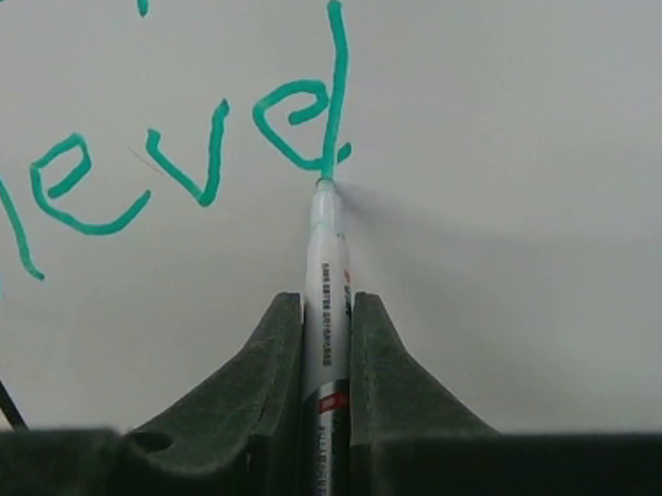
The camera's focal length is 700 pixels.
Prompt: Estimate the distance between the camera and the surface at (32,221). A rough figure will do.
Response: Approximately 207 mm

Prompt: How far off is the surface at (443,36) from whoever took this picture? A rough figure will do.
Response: Approximately 163 mm

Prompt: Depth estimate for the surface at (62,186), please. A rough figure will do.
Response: Approximately 200 mm

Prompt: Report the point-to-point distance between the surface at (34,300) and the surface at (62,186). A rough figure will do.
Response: Approximately 42 mm

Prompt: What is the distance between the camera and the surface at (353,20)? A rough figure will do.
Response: Approximately 165 mm

